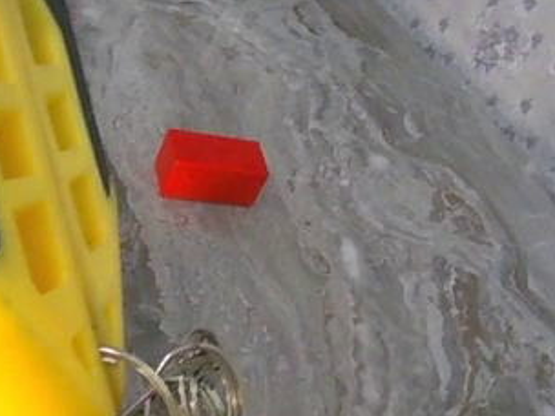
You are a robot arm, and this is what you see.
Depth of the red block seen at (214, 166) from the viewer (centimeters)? 41.2 centimeters
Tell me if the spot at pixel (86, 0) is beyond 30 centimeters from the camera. yes
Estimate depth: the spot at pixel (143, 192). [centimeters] 41.7 centimeters
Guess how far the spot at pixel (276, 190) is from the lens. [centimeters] 46.9 centimeters
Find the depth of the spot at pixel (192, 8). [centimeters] 58.5 centimeters
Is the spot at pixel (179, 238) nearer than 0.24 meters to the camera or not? no
